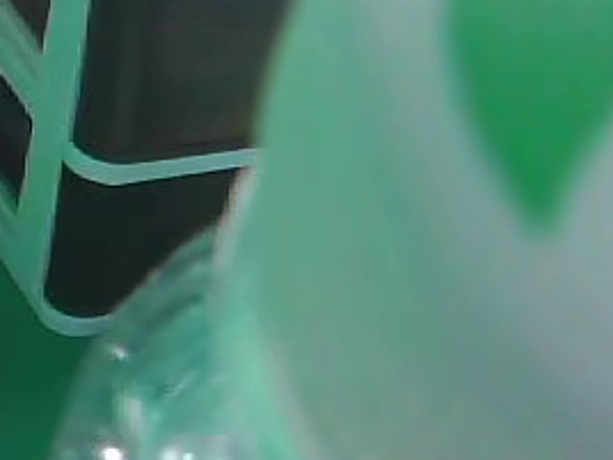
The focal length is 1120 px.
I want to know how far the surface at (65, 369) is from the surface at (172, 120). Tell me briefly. The estimated distance from the surface at (172, 120) to the surface at (65, 369) is 12.9cm.
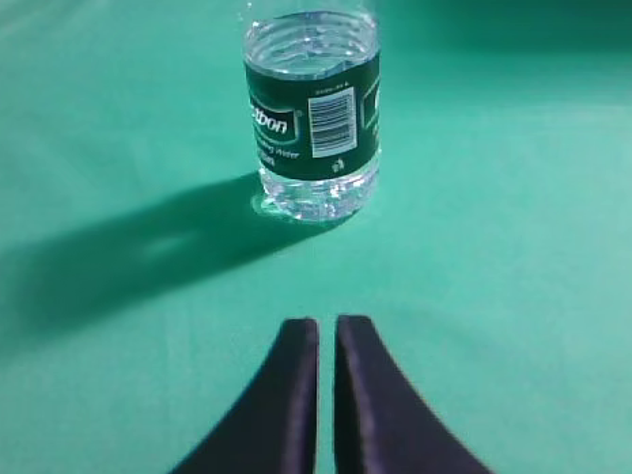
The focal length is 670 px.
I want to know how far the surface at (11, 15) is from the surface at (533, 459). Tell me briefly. The estimated distance from the surface at (533, 459) to the surface at (11, 15) is 51.0cm.
